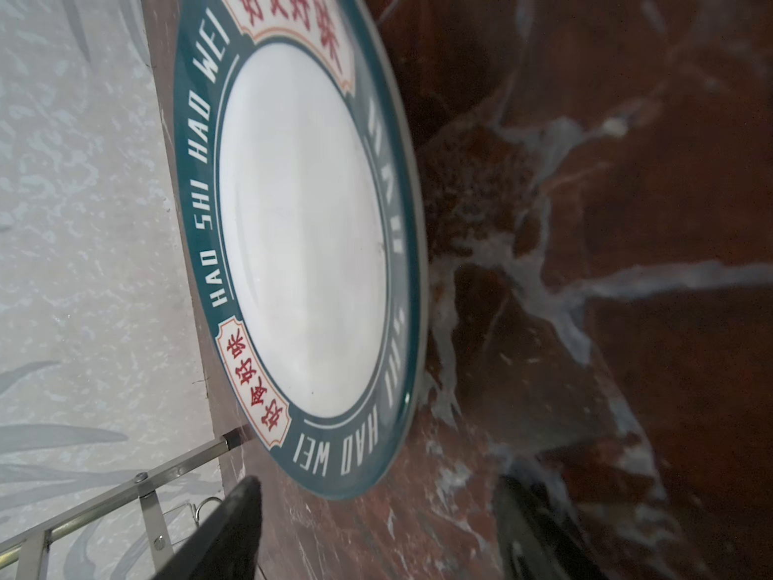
Report fingertip-to-HAO SHI HAO WEI plate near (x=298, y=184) range. Measure in cm.
about 10.9 cm

